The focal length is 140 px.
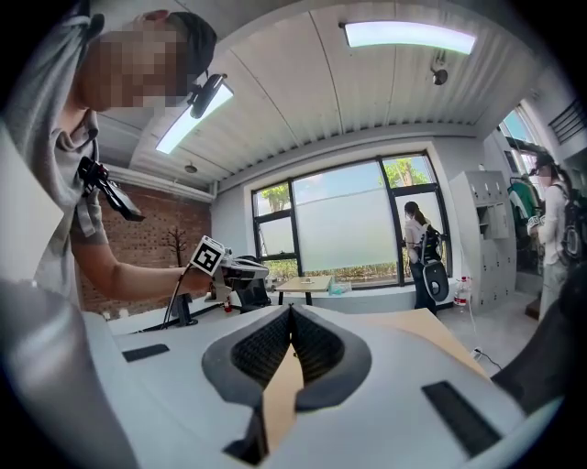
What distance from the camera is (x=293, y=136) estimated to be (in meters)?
1.95

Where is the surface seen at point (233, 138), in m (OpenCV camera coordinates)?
(-0.879, -1.487, 1.786)

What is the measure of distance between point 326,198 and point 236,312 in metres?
2.89

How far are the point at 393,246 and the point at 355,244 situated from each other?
0.63 metres

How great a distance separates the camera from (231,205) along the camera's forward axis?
9.522ft

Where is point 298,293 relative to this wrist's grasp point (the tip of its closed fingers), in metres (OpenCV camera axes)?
(0.143, 0.989, 2.281)

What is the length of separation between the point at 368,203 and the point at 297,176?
1.43 metres

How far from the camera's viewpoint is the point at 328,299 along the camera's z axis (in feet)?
6.71

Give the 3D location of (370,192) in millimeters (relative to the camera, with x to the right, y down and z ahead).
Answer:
(1355, -738, 2140)

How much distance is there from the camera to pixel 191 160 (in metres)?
2.02

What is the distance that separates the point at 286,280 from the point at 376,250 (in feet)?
5.79

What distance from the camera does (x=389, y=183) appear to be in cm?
196.6

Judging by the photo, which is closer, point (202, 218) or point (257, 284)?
point (257, 284)

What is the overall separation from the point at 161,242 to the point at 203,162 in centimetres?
166.8

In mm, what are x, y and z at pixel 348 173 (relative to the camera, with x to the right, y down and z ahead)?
(1050, -1128, 2288)

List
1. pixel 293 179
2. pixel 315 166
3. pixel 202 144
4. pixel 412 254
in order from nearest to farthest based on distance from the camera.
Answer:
pixel 412 254 → pixel 202 144 → pixel 315 166 → pixel 293 179

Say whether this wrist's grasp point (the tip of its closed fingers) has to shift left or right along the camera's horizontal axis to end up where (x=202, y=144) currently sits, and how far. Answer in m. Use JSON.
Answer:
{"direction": "left", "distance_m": 1.376}

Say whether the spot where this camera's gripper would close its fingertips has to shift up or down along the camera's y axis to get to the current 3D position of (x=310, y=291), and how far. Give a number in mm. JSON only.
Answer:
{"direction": "down", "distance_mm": 574}

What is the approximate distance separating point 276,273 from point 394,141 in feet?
10.61

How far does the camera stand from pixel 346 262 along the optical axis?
228.3 cm

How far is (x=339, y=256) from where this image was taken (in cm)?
232.8

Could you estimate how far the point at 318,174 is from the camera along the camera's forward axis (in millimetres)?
2487

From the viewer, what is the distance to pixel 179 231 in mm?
2366

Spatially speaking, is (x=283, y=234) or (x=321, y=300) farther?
(x=283, y=234)

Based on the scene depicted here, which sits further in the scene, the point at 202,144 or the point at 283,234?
the point at 283,234

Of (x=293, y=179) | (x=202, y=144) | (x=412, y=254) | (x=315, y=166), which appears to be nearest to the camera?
(x=412, y=254)

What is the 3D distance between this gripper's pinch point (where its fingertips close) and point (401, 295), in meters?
2.34
